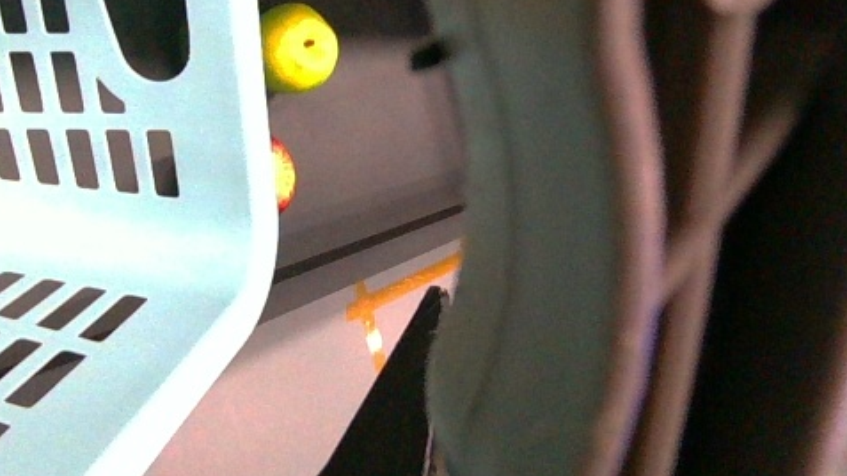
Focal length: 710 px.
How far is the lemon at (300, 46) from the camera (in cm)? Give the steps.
Physical span ≈ 7.8 cm
Endpoints: (300, 4), (300, 91)
Span in the image = 91 − 4 = 87 px
Depth = focal length × physical span / span in the image = 710 × 7.8 / 87 = 63.7 cm
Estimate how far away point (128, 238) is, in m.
0.246
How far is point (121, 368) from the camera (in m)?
0.205
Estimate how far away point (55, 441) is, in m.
0.172
